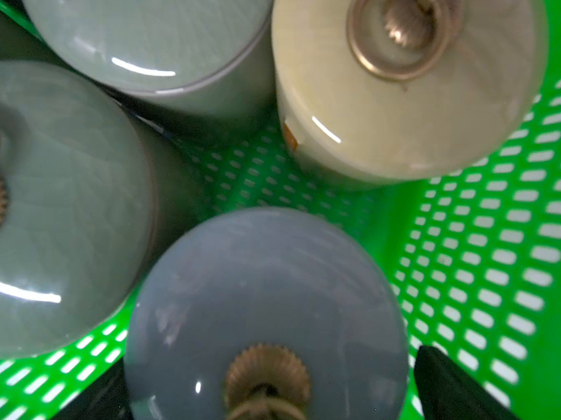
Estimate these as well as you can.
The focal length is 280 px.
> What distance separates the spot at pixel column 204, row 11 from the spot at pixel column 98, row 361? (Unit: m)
0.133 m
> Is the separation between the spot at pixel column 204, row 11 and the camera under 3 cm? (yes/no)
no
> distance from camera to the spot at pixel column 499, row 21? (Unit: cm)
7.1 cm
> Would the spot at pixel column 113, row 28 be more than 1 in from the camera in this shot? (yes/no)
yes
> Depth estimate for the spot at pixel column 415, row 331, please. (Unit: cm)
12.7 cm
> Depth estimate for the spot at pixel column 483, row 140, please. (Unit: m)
0.073 m
